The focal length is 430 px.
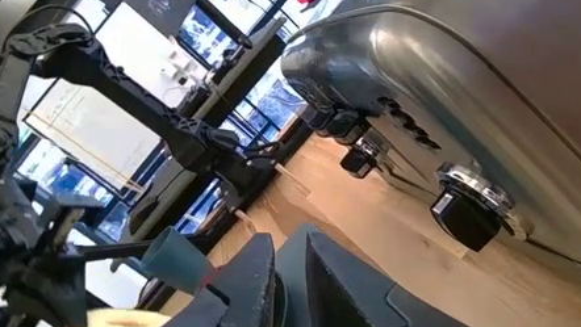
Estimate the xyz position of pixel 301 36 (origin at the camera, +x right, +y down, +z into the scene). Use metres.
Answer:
(0.007, -0.090, 0.308)

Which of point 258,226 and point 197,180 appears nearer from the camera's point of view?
point 258,226

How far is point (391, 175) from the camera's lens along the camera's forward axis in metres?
0.393

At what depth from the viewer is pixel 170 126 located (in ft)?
2.218

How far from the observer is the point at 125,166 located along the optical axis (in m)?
3.028

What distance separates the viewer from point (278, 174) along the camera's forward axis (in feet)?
2.497

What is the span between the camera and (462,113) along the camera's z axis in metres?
0.188

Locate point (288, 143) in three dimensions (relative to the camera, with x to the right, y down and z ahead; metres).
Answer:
(-0.006, -0.035, 0.779)

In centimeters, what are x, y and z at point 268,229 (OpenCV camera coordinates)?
(-3.3, 9.7, 62.6)

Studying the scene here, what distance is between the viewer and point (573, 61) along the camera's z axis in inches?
6.91

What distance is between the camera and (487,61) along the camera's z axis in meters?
0.171

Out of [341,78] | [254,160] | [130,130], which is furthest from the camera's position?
[130,130]

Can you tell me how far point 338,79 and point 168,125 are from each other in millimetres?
477

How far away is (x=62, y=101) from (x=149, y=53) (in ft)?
2.259

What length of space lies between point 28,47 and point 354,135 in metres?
0.523

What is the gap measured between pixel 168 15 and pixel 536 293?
4.011 ft

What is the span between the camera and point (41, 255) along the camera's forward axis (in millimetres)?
372

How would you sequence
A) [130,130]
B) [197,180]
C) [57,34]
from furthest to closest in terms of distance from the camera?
[130,130] → [197,180] → [57,34]

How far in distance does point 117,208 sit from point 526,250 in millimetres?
3287

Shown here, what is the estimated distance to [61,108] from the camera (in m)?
2.818

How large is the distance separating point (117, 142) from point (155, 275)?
101.94 inches

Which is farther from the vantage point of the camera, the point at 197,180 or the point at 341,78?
the point at 197,180

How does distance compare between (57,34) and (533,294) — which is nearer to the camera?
(533,294)
